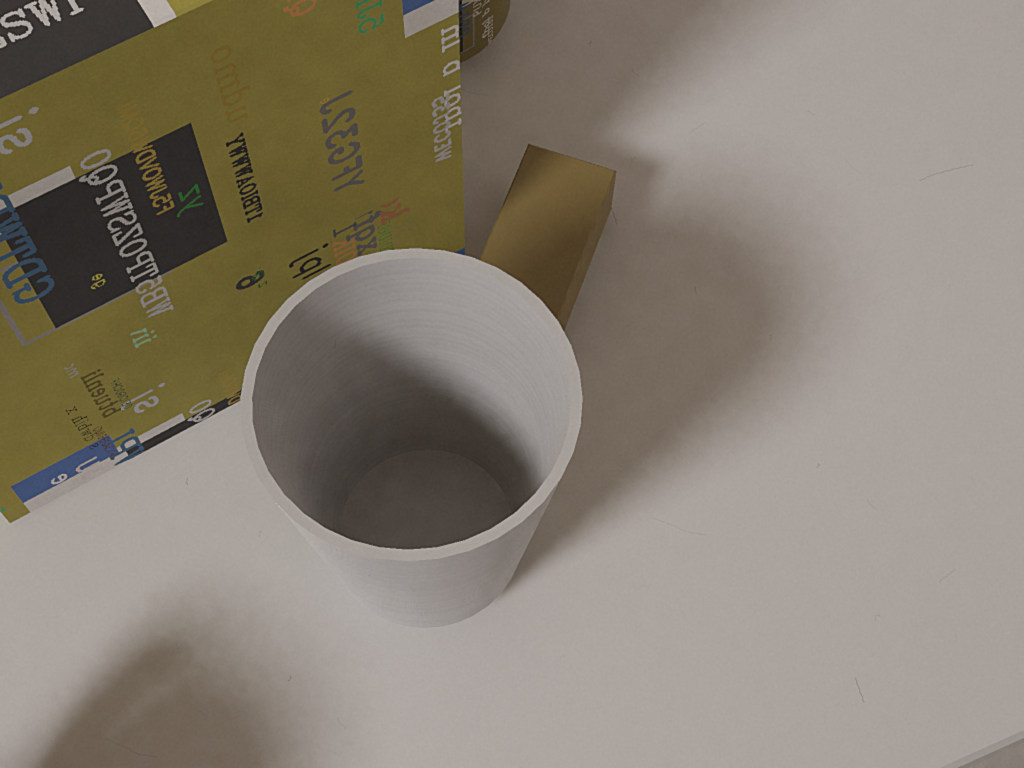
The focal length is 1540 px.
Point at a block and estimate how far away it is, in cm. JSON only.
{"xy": [551, 226], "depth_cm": 52.2}
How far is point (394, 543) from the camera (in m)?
0.50
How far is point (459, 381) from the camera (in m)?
0.47
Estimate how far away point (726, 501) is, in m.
0.51
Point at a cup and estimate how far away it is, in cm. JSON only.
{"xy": [413, 426], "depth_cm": 49.8}
